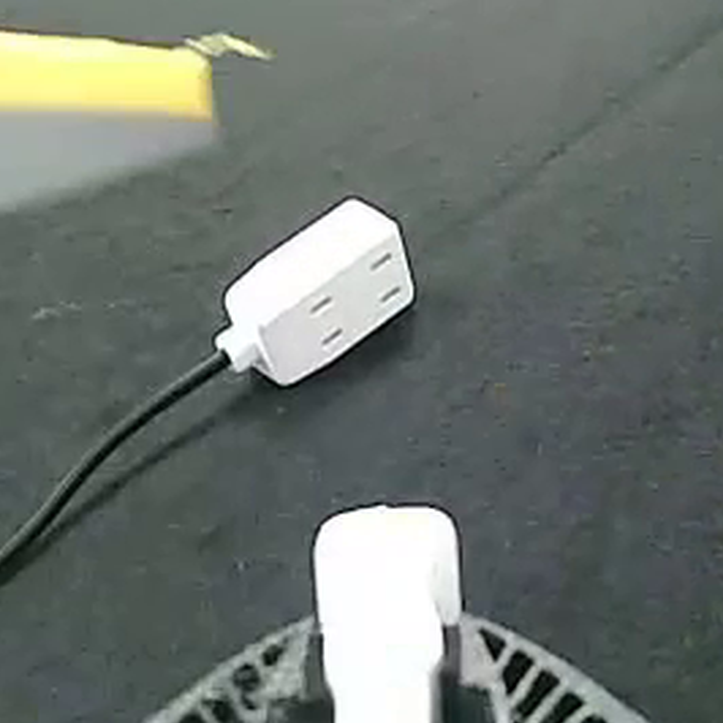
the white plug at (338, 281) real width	33 mm
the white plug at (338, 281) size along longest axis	58 mm
